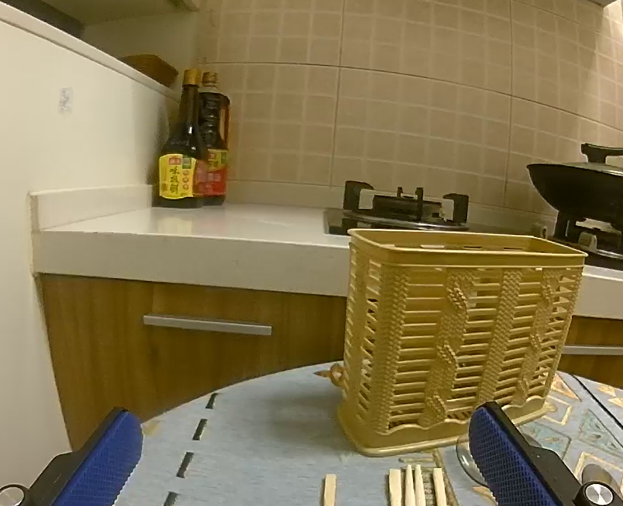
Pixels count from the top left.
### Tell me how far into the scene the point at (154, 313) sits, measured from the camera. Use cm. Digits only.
42.9

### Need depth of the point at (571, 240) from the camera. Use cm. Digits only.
70.4

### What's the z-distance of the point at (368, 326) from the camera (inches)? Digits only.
10.1

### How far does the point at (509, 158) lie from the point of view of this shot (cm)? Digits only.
96.1

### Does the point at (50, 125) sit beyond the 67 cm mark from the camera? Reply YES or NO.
NO

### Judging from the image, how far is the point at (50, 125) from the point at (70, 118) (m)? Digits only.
0.048

